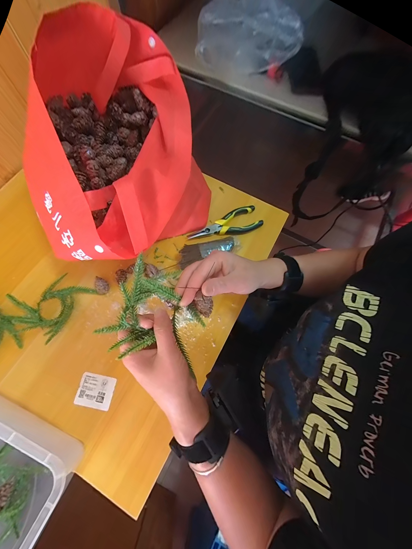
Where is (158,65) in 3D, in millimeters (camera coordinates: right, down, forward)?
(-86, -367, 359)

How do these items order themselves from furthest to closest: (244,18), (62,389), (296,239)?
(296,239), (244,18), (62,389)

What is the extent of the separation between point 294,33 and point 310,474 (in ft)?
2.44

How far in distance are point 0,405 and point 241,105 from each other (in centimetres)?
80.9

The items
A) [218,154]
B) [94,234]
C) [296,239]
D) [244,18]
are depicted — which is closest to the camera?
[94,234]

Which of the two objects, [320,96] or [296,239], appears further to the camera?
[296,239]

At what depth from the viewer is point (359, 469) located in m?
0.15

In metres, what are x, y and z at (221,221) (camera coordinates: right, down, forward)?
(0.030, -0.110, 0.432)

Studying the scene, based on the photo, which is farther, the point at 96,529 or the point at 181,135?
the point at 96,529

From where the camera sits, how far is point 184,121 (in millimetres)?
336

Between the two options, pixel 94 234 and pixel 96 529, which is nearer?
pixel 94 234

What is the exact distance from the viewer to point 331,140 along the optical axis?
0.54m

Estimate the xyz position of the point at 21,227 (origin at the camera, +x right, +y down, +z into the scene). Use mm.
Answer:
(-417, -105, 437)

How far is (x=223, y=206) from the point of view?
49.8cm

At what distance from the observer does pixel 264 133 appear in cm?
61.8

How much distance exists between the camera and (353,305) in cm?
22.3

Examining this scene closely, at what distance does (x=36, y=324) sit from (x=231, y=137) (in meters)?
0.74

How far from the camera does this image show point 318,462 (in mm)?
168

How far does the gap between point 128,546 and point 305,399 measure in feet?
1.97

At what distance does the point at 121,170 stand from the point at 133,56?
209mm

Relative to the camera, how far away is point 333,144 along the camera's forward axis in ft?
1.79

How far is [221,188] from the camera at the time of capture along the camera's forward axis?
1.572 feet

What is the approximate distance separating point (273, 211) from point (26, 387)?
59.0 centimetres
